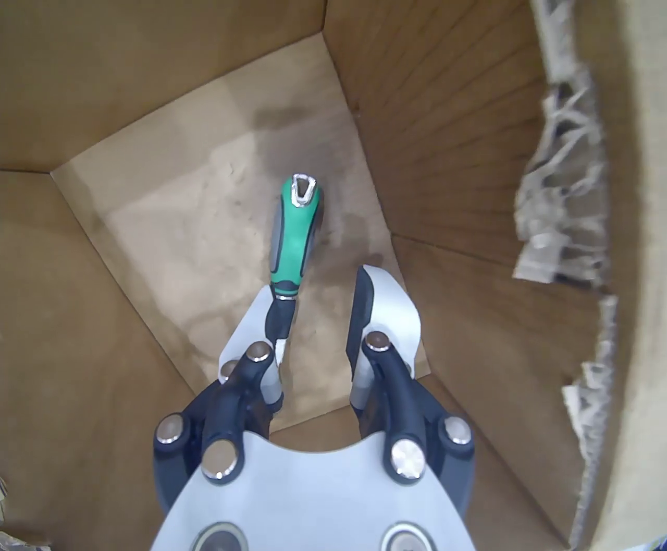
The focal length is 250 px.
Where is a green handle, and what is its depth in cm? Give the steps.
Location: (297, 215)
Edges: (280, 295), (306, 175)
Span in pixels = √((306 − 280)² + (295 − 175)²) = 123 px
True span ≈ 8.7 cm
Depth = focal length × true span / span in pixels = 250 × 8.7 / 123 = 17.7 cm
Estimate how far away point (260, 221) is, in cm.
19.9
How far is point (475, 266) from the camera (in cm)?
10.4
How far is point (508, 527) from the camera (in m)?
0.13
